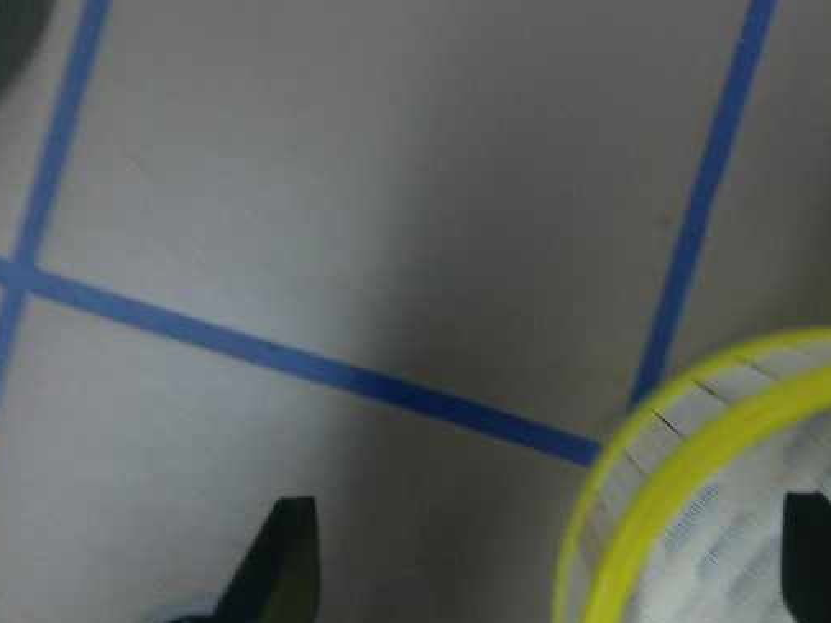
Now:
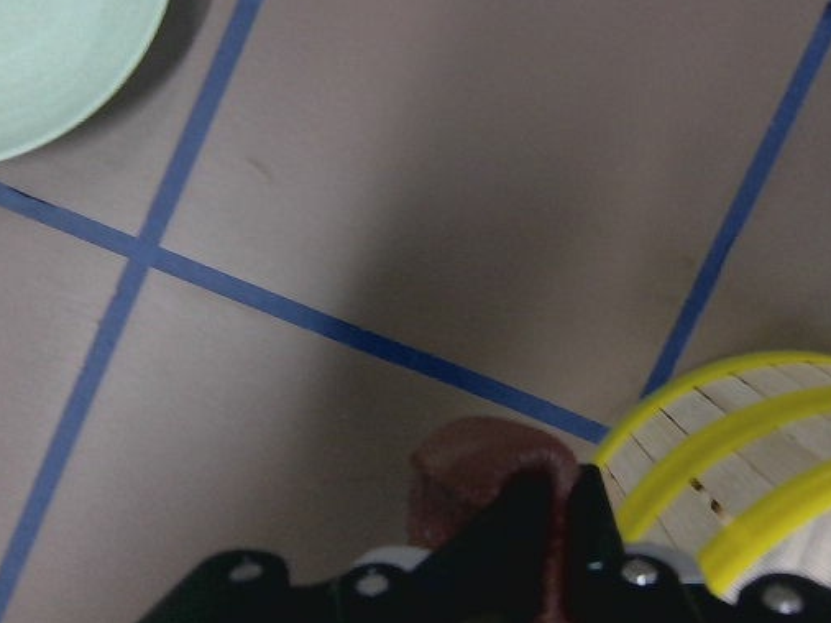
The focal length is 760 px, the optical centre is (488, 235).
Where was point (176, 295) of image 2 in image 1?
[59, 322]
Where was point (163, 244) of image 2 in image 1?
[39, 264]
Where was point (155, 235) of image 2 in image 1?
[29, 255]
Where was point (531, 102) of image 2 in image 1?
[448, 49]
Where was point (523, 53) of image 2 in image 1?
out of view
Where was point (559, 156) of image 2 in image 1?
[489, 109]
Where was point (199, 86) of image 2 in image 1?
[60, 76]
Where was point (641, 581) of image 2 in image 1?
on the gripper
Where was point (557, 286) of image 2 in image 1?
[507, 266]
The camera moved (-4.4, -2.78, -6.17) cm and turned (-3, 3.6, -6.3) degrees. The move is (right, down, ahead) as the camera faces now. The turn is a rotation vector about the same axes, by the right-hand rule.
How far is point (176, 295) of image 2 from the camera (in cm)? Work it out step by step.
Same point in image 1: (59, 322)
Lens distortion: small
Without the rotation = (59, 322) rotated by (3, -3.6, 6.3) degrees = (-10, 233)
Parallax in x = -10 − 176 = -186 px
Pixels from centre = -10 − 488 = -498 px
Depth = (focal length × move right − pixels from centre × move ahead) ÷ parallax = (760 × (-4.4) − (-498) × (-6.17)) ÷ (-186) = (-3344 − 3072.66) ÷ (-186) = -6416.66 ÷ (-186) = 34.5 cm
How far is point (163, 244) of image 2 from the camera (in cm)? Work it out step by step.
Same point in image 1: (39, 264)
Lens distortion: small
Without the rotation = (39, 264) rotated by (3, -3.6, 6.3) degrees = (-27, 170)
Parallax in x = -27 − 163 = -190 px
Pixels from centre = -27 − 488 = -515 px
Depth = (focal length × move right − pixels from centre × move ahead) ÷ parallax = (760 × (-4.4) − (-515) × (-6.17)) ÷ (-190) = (-3344 − 3177.55) ÷ (-190) = -6521.55 ÷ (-190) = 34.3 cm
